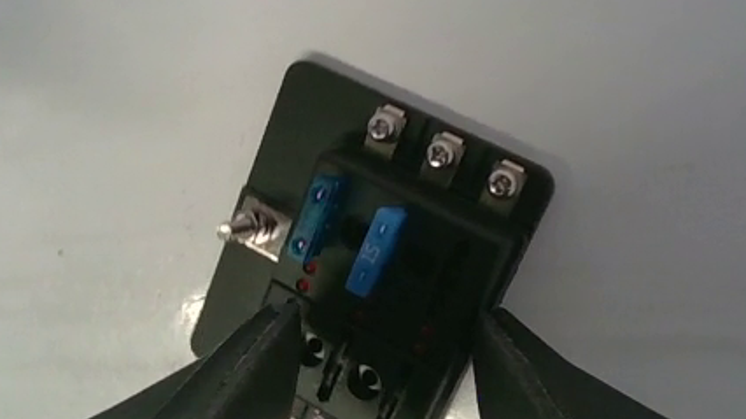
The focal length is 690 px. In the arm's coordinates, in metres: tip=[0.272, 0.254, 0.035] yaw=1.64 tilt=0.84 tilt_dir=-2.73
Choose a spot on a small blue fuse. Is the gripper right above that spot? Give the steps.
Small blue fuse: pixel (387, 223)
Where the gripper would land: (389, 312)
Error right in the picture ~ 0.002 m
Error up in the picture ~ 0.021 m
Picture right, in the arm's axes = (cos(yaw), sin(yaw)) = (cos(1.64), sin(1.64)) = (-0.069, 0.998)
Picture up, in the arm's axes = (-sin(yaw), cos(yaw)) = (-0.998, -0.069)
Move = error right * picture right + error up * picture up = 0.002 * (-0.069, 0.998) + 0.021 * (-0.998, -0.069) = (-0.021, 0.001) m
Target = tip + move = (0.272, 0.254) + (-0.021, 0.001) = (0.251, 0.255) m
Length of the move = sqrt((-0.021)**2 + 0.001**2) = 0.021 m
Lined up (within 0.02 m)? 0.021 >= 0.02, so no
